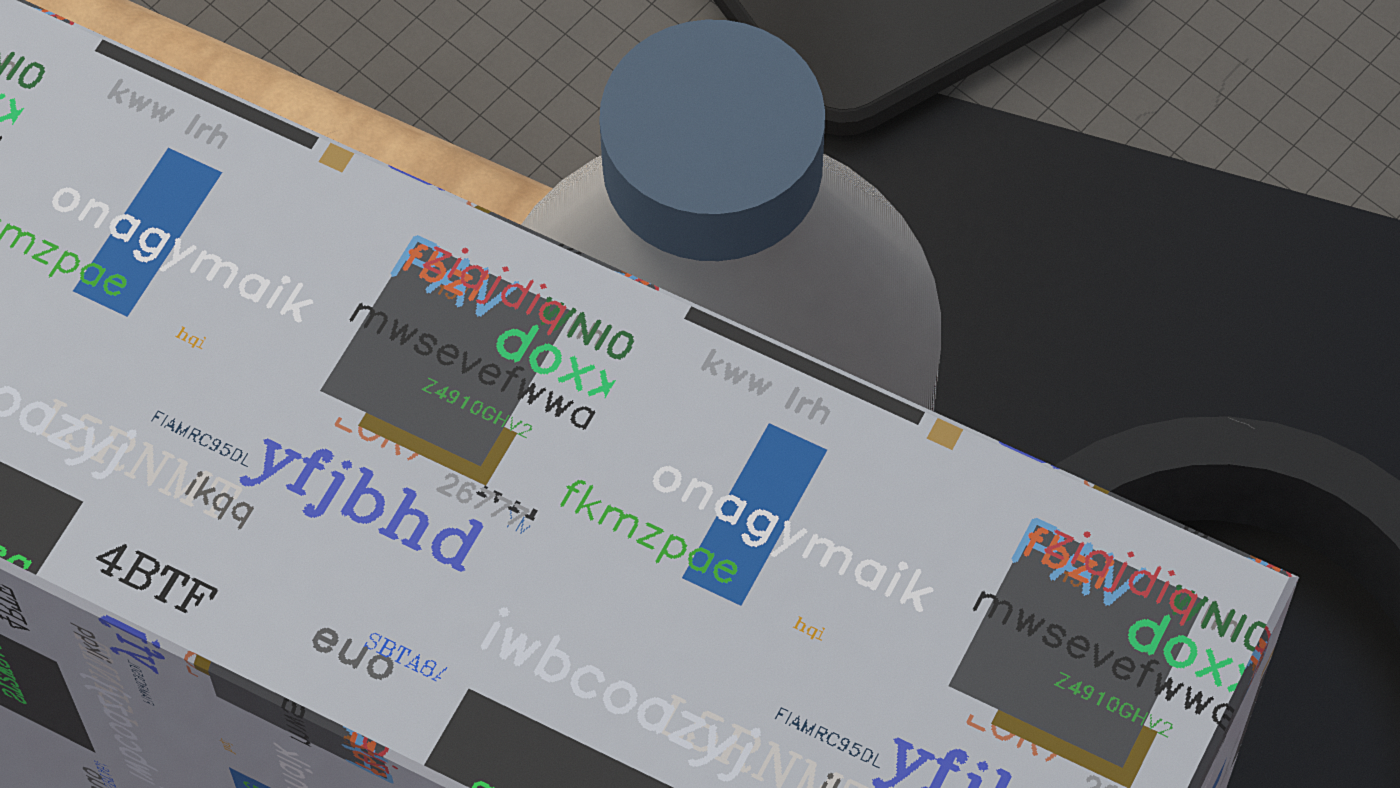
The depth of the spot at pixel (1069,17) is 728 mm.
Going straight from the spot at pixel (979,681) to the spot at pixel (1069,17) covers 384 mm.
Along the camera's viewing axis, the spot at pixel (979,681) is 361 mm out.
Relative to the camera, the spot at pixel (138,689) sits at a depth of 380 mm.
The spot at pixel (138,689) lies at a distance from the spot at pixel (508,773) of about 46 mm.
